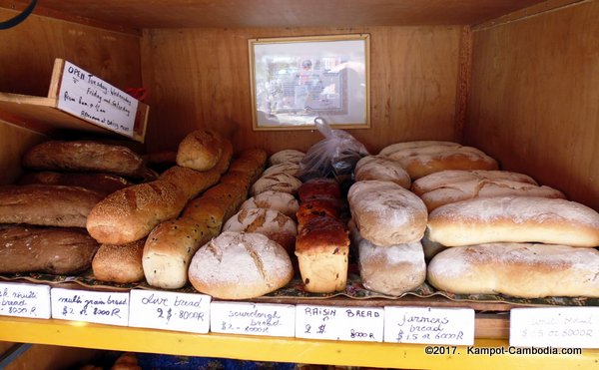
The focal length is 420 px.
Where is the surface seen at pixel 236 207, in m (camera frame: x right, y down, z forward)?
(-0.23, 0.08, 1.54)

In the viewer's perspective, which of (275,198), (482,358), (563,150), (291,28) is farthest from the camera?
(291,28)

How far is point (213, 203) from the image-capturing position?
54.7 inches

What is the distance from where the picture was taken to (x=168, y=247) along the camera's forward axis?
1.06 metres

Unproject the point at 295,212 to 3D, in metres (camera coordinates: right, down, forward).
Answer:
(-0.02, 0.10, 1.45)

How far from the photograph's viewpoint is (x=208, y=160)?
1556 millimetres

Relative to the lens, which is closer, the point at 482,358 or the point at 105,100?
the point at 482,358

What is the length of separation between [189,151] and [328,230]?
71cm

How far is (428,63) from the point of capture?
1.95 m

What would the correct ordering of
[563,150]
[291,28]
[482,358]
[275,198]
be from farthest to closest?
[291,28] > [275,198] > [563,150] > [482,358]

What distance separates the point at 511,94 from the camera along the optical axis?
61.6 inches

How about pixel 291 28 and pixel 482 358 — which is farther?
pixel 291 28

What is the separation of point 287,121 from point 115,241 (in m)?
1.12

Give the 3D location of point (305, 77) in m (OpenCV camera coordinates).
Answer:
(0.03, -0.50, 1.95)

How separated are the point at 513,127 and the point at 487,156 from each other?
0.16 metres

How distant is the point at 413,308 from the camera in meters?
0.98

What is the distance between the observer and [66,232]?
117 centimetres

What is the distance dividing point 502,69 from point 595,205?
0.70m

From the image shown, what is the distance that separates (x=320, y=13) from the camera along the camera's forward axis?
5.11 feet

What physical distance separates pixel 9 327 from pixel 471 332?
1.19m

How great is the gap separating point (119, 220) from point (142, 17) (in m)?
0.95

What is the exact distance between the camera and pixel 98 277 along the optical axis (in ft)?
3.64
